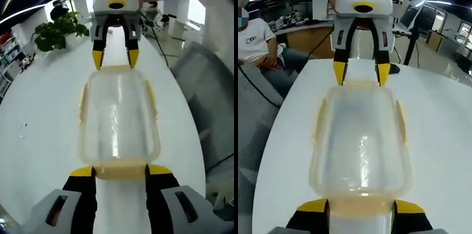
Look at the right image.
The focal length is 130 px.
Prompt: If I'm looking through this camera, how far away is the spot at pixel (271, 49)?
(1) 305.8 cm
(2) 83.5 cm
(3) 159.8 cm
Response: (2) 83.5 cm

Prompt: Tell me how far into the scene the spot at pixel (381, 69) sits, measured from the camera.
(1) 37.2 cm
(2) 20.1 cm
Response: (2) 20.1 cm

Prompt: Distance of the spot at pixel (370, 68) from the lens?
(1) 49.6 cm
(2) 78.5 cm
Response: (1) 49.6 cm

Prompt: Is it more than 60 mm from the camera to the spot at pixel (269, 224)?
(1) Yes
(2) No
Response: (1) Yes

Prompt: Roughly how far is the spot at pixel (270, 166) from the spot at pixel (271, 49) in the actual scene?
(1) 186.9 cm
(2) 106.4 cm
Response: (2) 106.4 cm

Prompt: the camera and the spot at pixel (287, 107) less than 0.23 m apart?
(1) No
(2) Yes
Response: (1) No

